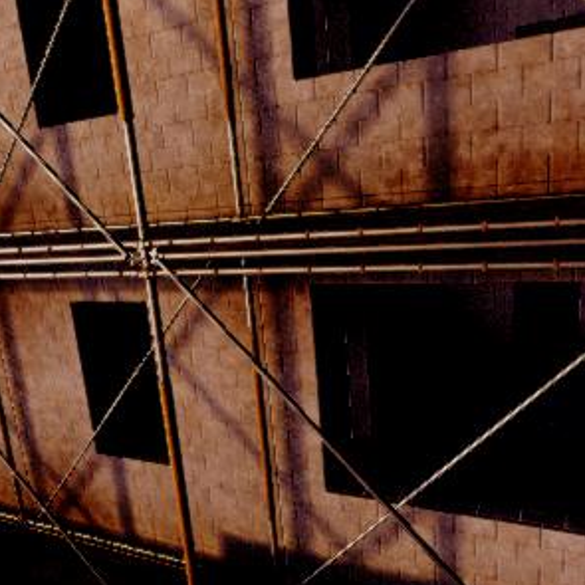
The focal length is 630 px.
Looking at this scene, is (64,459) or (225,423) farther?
(64,459)

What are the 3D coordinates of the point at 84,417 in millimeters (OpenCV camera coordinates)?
(-2682, 1604, 7749)

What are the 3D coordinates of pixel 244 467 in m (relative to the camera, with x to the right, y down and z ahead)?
(-0.55, 1.95, 6.88)

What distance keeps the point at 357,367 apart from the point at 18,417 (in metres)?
4.79

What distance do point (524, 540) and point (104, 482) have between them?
4974mm

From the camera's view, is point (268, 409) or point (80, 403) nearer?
point (268, 409)

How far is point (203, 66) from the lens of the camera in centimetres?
606

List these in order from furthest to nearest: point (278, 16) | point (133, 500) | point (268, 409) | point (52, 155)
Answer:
point (133, 500), point (52, 155), point (268, 409), point (278, 16)

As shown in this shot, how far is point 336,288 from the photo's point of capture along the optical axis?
7.86 metres

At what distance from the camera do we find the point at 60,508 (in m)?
8.35

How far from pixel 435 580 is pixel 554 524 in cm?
128

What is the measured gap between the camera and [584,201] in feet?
15.4

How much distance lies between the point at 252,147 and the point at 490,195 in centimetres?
214

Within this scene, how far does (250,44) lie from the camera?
19.1ft

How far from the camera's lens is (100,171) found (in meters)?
6.80

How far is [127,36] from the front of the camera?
249 inches

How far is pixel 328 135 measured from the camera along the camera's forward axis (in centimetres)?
573

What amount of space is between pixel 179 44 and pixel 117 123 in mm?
1054

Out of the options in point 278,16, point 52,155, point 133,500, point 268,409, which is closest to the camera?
point 278,16

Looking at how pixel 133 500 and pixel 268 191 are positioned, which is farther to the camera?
pixel 133 500

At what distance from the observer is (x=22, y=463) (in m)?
8.46

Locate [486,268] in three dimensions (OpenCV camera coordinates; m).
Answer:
(1.05, -0.12, 3.71)

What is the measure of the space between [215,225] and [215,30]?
1.76 meters
